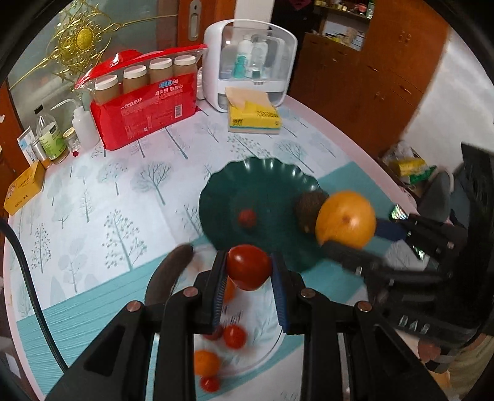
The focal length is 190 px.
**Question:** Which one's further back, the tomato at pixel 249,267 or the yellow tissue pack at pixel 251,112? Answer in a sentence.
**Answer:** Looking at the tomato at pixel 249,267 and the yellow tissue pack at pixel 251,112, the one further back is the yellow tissue pack.

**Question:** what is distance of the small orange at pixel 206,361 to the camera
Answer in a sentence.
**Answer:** The small orange at pixel 206,361 appears at a camera distance of 171 mm.

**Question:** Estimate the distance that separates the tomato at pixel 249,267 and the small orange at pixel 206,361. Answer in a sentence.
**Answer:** As the crow flies, the tomato at pixel 249,267 to the small orange at pixel 206,361 is 171 mm.

